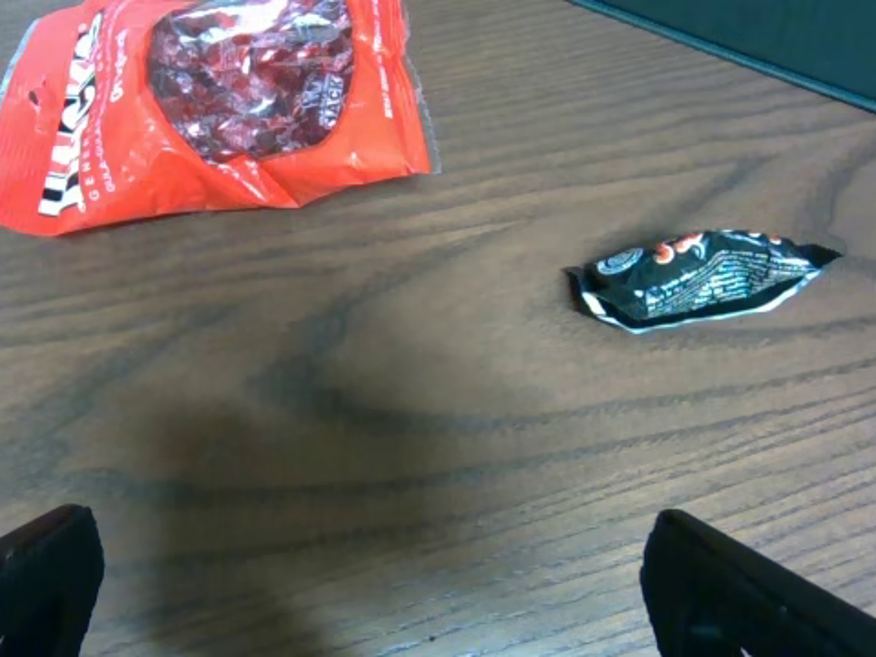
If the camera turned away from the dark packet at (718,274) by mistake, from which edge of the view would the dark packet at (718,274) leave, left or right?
Right
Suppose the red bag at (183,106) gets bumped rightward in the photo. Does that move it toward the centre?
Yes
